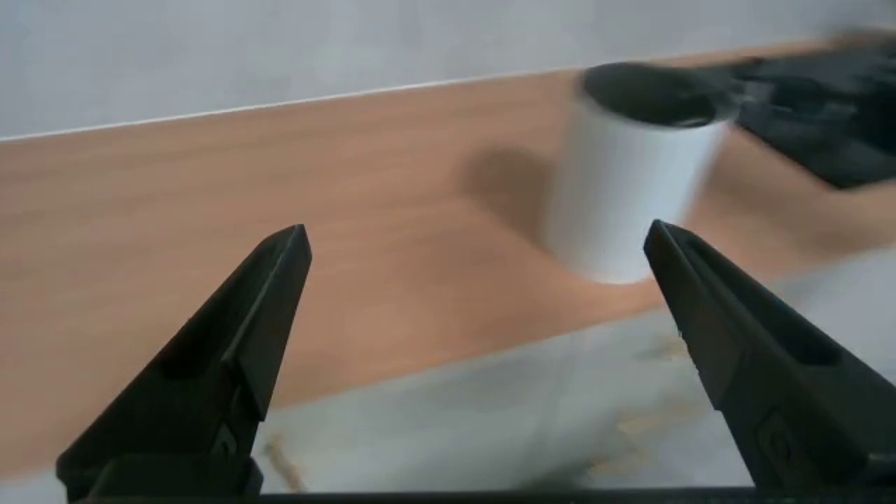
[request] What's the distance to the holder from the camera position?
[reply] 42.7 cm
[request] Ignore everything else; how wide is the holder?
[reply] 13.2 cm
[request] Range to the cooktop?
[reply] 84.9 cm
